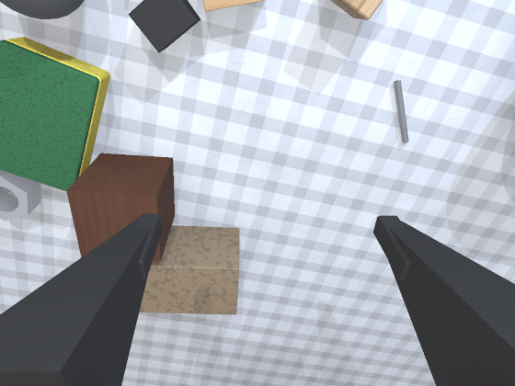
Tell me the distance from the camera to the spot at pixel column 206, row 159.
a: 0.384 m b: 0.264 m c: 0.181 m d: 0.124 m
b: 0.264 m
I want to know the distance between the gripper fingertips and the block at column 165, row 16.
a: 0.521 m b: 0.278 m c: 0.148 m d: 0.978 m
c: 0.148 m
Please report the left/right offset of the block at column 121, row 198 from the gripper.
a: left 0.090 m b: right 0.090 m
a: left 0.090 m
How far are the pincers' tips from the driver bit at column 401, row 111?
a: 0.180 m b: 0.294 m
a: 0.180 m
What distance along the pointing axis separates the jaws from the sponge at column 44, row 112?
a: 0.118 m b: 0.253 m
a: 0.118 m
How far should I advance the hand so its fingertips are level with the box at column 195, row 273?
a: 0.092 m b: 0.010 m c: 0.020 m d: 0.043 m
a: 0.092 m
